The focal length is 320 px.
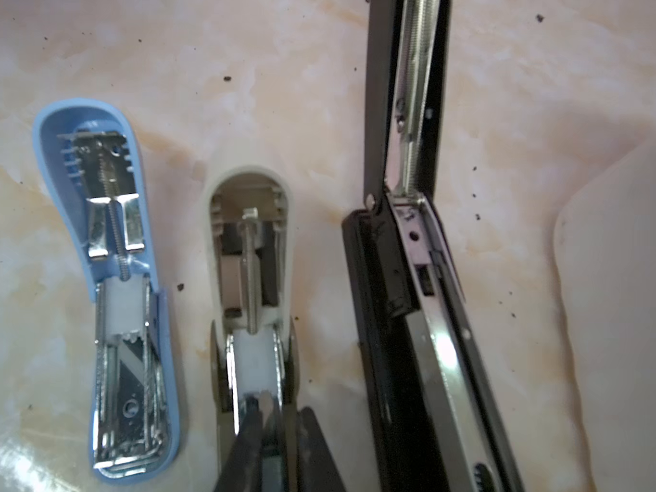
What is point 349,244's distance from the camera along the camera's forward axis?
0.143m

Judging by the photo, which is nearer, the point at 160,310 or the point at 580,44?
the point at 160,310

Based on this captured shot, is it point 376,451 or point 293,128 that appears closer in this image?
point 376,451

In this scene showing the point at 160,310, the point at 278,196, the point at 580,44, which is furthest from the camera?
the point at 580,44

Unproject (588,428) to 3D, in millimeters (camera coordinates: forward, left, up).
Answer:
(136, -94, -63)

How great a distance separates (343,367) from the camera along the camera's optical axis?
0.418 ft

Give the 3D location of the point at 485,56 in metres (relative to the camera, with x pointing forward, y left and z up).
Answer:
(0.219, -0.096, 0.111)

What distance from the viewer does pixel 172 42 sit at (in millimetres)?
166

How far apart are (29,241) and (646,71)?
1.217 feet

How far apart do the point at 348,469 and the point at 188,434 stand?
57 mm

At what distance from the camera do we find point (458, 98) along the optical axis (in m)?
0.199

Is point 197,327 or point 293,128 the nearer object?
point 197,327

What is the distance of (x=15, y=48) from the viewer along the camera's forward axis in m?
0.141

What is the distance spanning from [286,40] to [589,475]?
23.2cm

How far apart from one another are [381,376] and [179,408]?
0.073m

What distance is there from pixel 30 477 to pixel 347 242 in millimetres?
135

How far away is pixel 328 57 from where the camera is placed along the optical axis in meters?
0.188

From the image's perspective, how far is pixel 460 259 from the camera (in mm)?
158

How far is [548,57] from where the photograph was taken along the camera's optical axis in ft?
0.766

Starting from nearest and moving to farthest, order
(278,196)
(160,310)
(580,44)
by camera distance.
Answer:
1. (278,196)
2. (160,310)
3. (580,44)

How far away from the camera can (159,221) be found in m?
0.129

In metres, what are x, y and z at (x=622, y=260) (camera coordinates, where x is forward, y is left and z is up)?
(0.130, -0.101, -0.005)

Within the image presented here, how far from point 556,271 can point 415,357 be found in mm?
97
